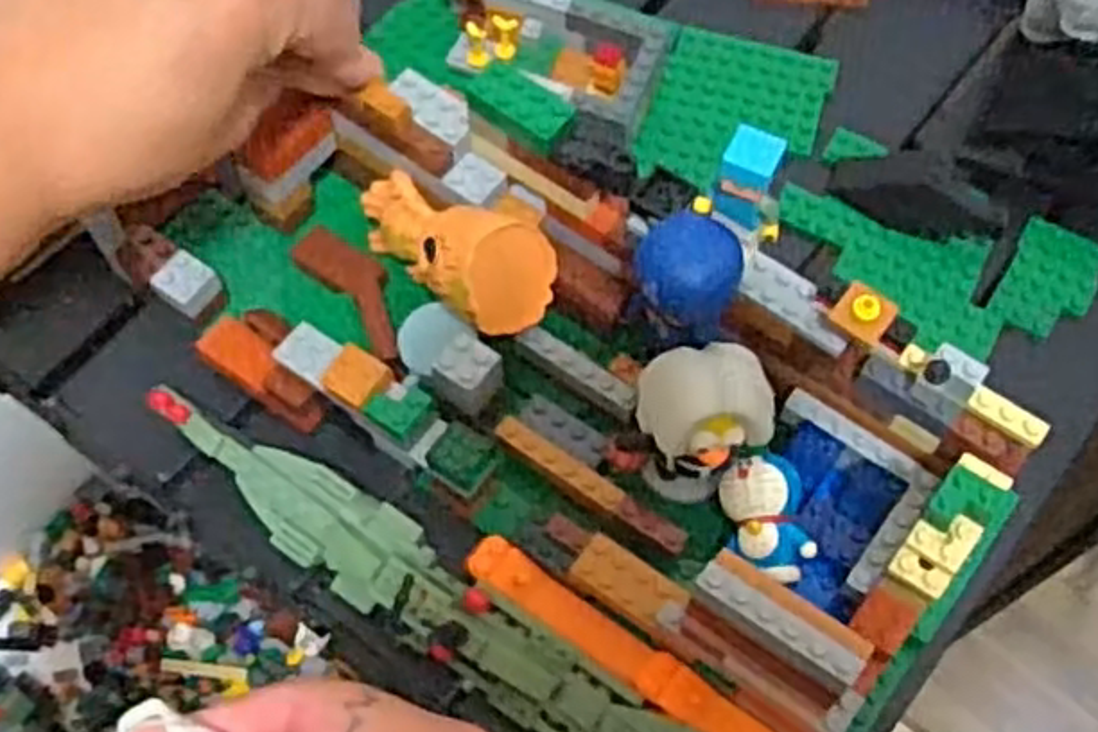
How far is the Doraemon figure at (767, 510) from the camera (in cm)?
36.5
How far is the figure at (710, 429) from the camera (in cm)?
35.7
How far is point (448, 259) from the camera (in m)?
0.37
